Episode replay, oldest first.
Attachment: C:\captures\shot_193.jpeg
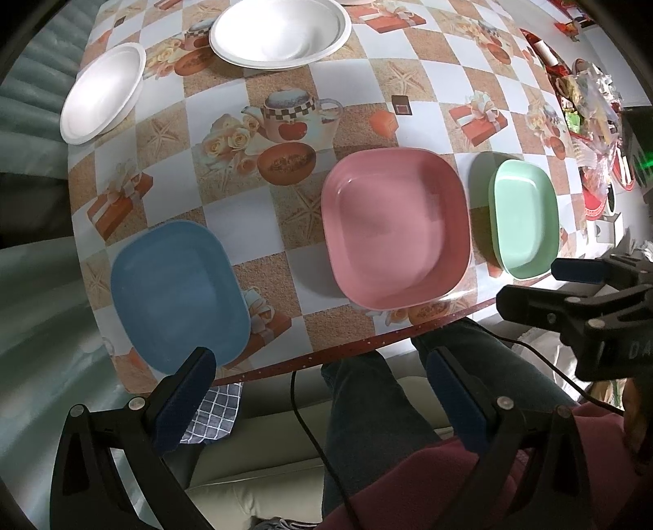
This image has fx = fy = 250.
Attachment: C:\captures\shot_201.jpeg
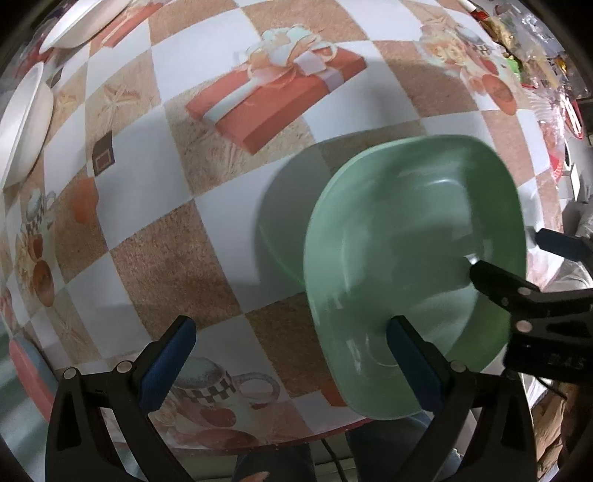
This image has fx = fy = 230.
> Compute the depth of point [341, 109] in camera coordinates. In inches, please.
4.2 inches
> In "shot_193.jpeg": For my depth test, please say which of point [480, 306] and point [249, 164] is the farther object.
point [480, 306]
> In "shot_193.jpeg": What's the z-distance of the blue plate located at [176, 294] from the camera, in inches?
9.4 inches
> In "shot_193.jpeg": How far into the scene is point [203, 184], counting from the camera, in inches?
9.1 inches
